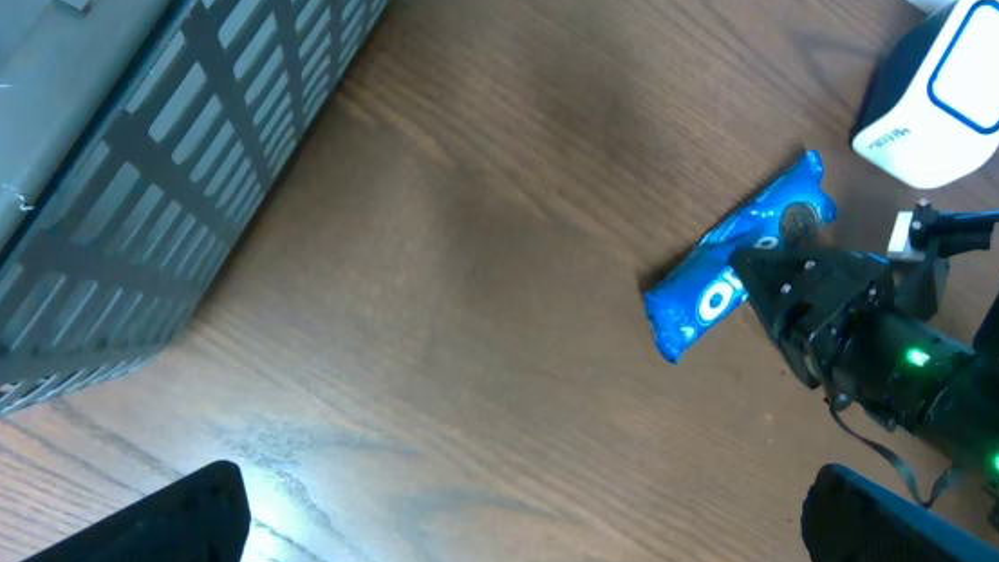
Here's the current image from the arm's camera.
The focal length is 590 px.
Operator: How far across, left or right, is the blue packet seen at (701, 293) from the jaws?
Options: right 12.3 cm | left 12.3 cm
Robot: right 12.3 cm
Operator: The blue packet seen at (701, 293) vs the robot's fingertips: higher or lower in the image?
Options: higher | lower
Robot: higher
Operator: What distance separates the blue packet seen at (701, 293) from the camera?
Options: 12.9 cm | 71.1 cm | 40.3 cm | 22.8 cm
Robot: 40.3 cm
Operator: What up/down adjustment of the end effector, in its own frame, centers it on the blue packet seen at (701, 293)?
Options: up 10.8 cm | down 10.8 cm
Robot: down 10.8 cm
